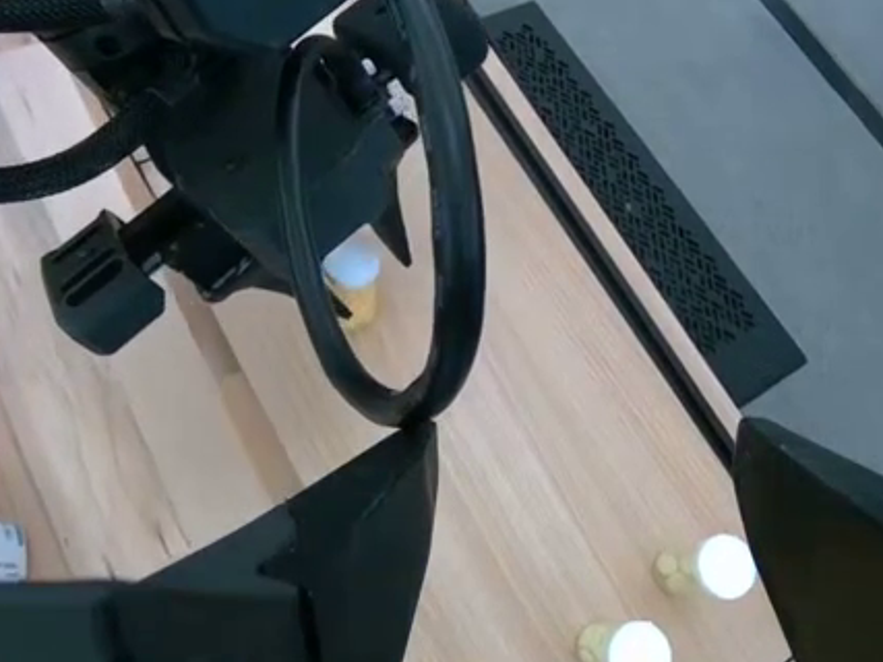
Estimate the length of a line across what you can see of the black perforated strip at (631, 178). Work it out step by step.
True size ≈ 59.4 cm
Endpoints: (514, 8), (772, 383)
Size in the image = sqrt((772 - 514)^2 + (383 - 8)^2) = 455 px
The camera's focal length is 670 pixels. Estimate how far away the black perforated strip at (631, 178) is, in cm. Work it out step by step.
Distance from the camera = focal length * true size / size in the image = 670 * 59.4 / 455 = 87.5 cm
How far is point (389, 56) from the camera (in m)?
0.25
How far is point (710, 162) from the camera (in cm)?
162.0
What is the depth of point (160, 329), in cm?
38.7
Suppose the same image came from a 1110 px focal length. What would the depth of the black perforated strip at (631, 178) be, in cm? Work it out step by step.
Distance from the camera = focal length * true size / size in the image = 1110 * 59.4 / 455 = 144.9 cm
